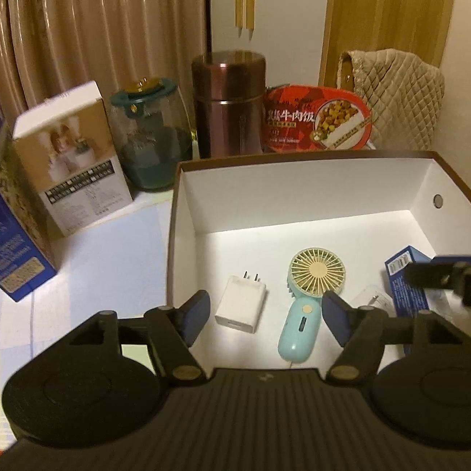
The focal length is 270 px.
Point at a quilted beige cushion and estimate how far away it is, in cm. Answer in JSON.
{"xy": [403, 90], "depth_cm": 54.7}
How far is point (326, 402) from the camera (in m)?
0.050
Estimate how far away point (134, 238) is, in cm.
34.7
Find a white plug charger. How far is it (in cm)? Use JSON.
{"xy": [242, 298], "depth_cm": 26.8}
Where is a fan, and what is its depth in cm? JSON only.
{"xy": [315, 272], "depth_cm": 28.3}
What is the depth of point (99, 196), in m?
0.343
